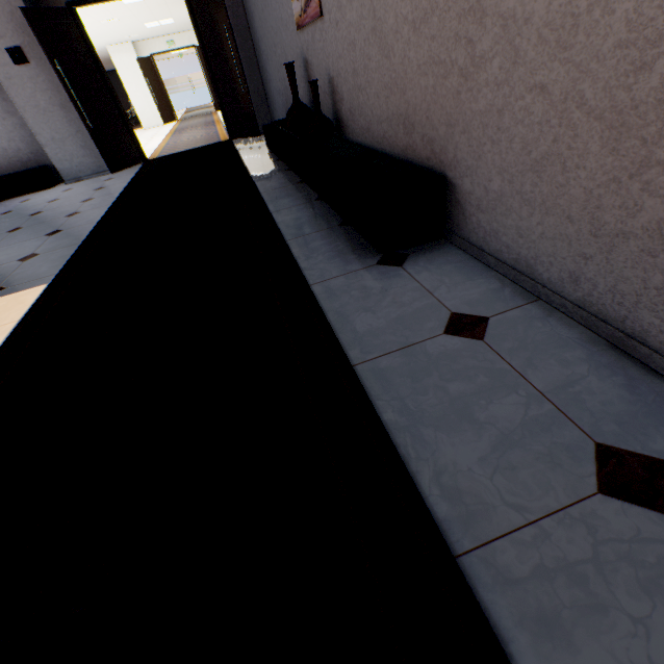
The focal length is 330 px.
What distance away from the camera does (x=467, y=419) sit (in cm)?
113

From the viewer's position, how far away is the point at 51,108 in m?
6.07

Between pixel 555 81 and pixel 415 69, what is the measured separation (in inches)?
39.3

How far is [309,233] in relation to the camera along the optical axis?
2604 millimetres

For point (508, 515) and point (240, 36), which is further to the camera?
point (240, 36)

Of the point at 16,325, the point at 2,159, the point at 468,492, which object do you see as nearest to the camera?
the point at 468,492

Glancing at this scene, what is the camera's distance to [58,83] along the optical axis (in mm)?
5921

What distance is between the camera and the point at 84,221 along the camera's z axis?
4.17 m

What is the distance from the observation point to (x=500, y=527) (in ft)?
2.87

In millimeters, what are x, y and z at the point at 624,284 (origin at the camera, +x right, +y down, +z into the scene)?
(1026, -166, 1164)

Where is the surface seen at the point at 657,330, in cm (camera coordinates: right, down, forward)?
(109, -1, 111)

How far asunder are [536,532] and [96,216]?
5.26 m

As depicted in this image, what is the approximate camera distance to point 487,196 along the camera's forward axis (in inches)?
65.8

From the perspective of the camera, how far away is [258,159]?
206 inches

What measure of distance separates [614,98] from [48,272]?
12.9 ft

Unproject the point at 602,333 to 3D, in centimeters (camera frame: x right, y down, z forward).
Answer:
(105, 1, 130)

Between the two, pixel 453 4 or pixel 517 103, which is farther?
pixel 453 4

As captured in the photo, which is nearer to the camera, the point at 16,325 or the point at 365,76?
the point at 16,325

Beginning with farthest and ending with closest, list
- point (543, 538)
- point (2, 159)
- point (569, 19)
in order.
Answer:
1. point (2, 159)
2. point (569, 19)
3. point (543, 538)

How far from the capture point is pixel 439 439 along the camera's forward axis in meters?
1.09

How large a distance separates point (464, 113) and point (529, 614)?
6.34 feet

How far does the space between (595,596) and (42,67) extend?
9104mm

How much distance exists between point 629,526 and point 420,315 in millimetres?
1000
